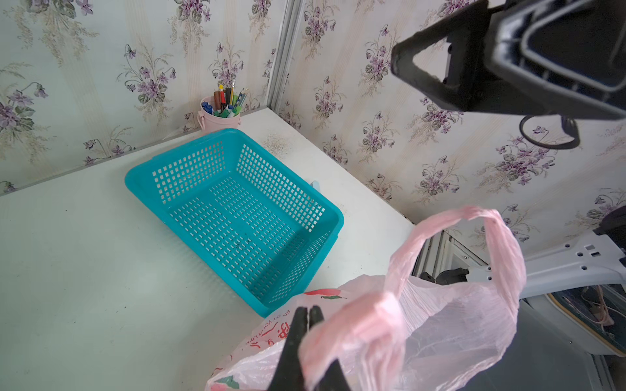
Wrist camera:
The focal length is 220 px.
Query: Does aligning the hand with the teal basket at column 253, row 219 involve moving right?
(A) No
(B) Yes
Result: (A) No
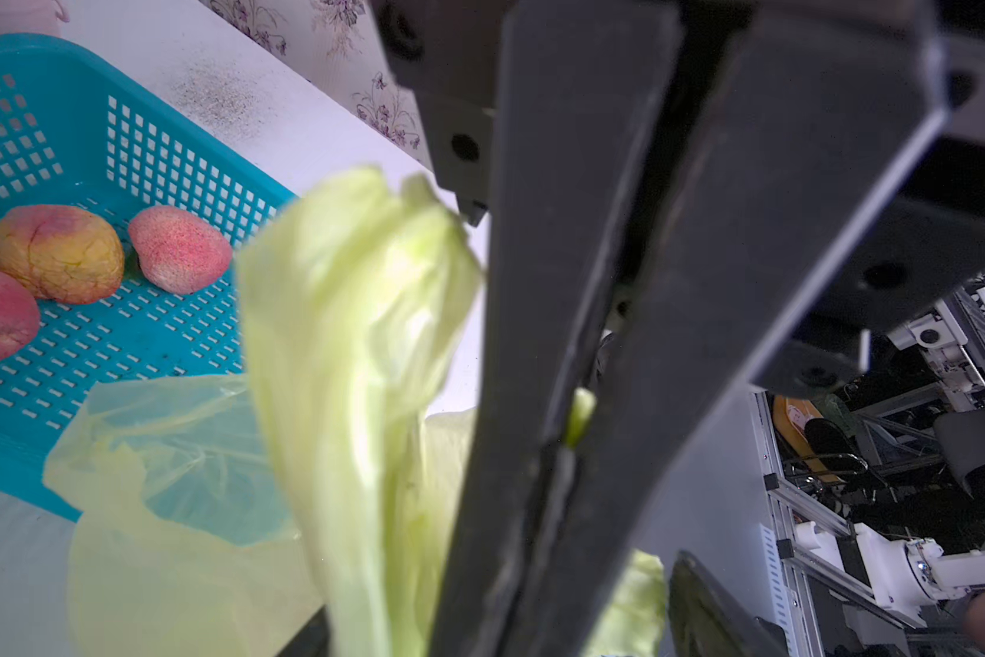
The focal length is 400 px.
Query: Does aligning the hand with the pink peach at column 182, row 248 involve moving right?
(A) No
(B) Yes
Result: (A) No
